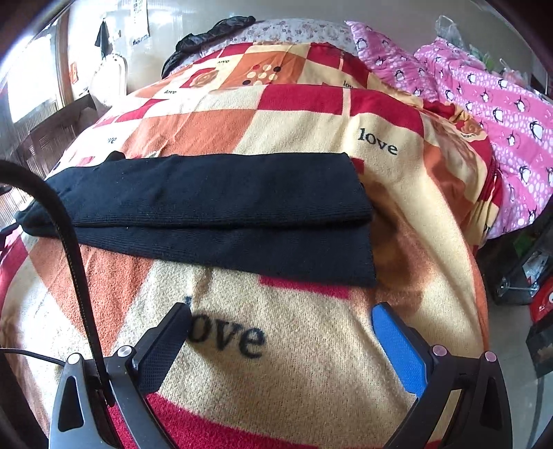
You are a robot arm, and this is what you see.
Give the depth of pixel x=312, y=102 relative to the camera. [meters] About 0.263 m.
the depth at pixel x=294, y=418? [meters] It's roughly 0.074 m from the lens.
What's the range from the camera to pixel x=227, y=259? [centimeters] 12.8 cm or so.
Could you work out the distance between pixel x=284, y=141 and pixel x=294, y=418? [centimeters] Roughly 26.4 cm.
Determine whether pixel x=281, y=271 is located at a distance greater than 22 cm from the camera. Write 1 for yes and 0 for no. 0
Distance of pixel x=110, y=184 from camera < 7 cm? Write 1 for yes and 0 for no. 0
